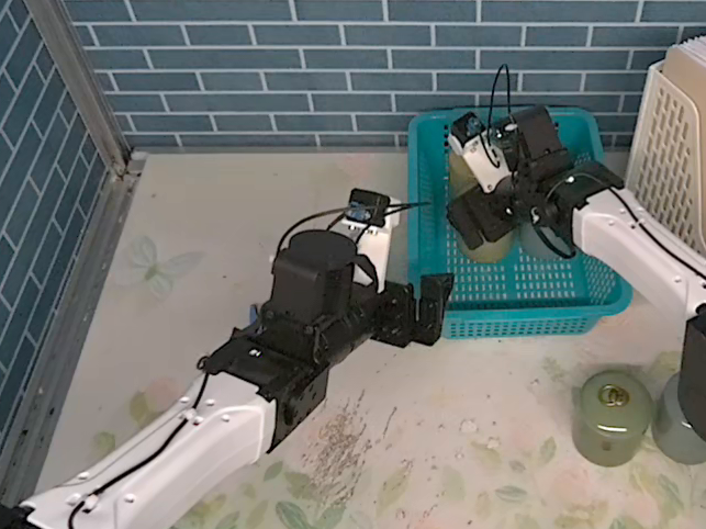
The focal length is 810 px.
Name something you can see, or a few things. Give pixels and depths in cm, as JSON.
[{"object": "green canister", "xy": [611, 411], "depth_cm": 87.3}]
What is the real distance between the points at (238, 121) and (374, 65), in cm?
24.0
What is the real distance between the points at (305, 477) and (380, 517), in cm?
9.8
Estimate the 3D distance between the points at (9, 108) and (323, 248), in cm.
58.0
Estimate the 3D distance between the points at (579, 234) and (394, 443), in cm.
34.3
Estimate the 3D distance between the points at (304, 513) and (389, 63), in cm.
61.4
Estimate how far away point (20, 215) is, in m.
1.019
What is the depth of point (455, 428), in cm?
95.0
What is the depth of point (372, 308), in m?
0.748
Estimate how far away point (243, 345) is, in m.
0.648
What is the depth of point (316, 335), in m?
0.651
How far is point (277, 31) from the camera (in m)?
1.108
